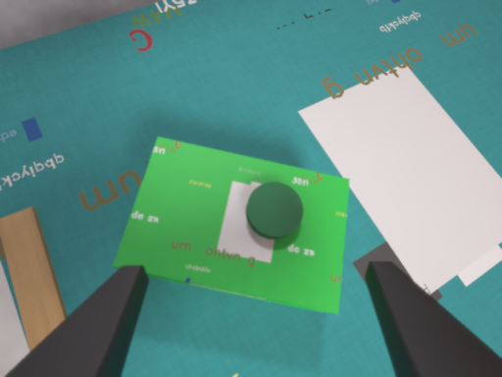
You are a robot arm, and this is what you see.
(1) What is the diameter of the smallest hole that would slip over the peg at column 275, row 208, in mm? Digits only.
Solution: 26
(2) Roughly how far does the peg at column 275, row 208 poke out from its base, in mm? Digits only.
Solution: 7
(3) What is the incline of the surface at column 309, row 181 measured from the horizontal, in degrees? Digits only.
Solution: 0
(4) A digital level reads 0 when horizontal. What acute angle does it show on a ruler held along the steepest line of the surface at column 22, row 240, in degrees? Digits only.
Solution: 0
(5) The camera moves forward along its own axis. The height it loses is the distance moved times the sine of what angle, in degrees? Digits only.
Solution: 69
